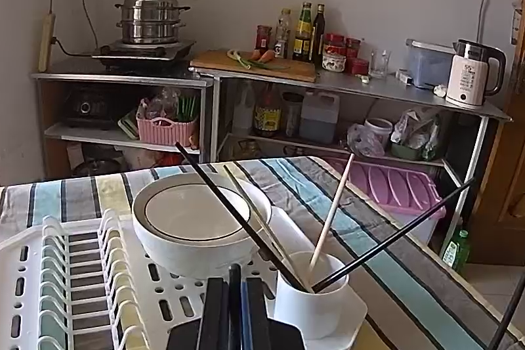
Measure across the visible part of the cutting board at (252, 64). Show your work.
True size ≈ 44.7 cm
Edges: (195, 57), (315, 73)
Apparent size = √((315 - 195)² + (73 - 57)²) = 121 px
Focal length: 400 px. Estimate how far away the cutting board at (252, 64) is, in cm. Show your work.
Distance = focal length · true size / apparent size = 400 · 44.7 / 121 = 147.8 cm
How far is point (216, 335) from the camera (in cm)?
9.2
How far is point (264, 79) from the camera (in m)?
1.330
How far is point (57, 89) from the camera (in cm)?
156.9
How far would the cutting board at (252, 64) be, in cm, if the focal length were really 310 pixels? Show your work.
Distance = focal length · true size / apparent size = 310 · 44.7 / 121 = 114.5 cm
